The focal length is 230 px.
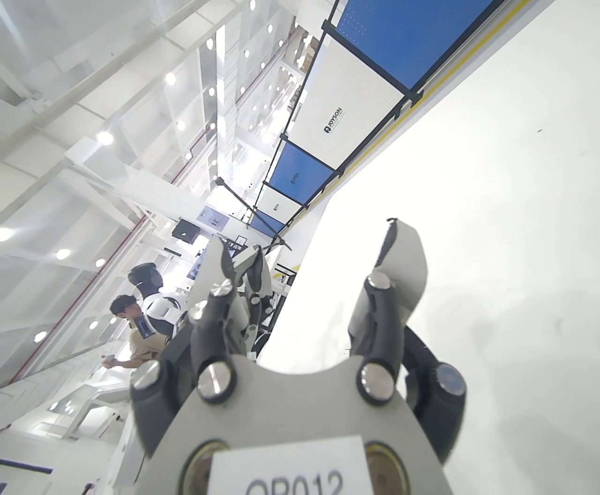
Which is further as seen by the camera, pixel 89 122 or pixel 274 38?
pixel 274 38

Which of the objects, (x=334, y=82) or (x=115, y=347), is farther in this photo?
(x=115, y=347)

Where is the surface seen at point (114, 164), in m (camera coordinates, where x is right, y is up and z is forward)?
(-4.317, 1.635, 4.743)

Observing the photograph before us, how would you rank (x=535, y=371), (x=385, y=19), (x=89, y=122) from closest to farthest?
(x=535, y=371), (x=385, y=19), (x=89, y=122)

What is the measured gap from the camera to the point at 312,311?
43.8 cm

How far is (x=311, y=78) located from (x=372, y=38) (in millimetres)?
678

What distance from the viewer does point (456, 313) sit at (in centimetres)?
18.3

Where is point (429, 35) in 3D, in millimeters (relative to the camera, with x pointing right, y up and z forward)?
(1018, 1626, 1708)

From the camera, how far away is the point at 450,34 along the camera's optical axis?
1.662 m

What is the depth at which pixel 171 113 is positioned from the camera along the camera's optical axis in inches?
218.47

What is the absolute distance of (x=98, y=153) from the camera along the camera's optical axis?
4443 mm

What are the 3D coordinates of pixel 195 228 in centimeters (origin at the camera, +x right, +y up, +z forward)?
(-276.4, 20.4, 537.9)

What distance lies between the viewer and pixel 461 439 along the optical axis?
13.8 cm

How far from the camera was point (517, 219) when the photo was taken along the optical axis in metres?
0.177

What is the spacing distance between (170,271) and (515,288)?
701.6 centimetres

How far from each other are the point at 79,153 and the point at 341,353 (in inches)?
251.03

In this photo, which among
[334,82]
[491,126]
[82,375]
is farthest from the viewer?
[82,375]

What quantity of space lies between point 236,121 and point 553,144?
751.9 cm

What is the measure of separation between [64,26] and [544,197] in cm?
660.5

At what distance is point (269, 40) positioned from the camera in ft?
20.846

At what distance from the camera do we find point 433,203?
0.274 meters

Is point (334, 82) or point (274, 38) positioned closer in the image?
point (334, 82)

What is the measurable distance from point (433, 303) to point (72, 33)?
263.32 inches
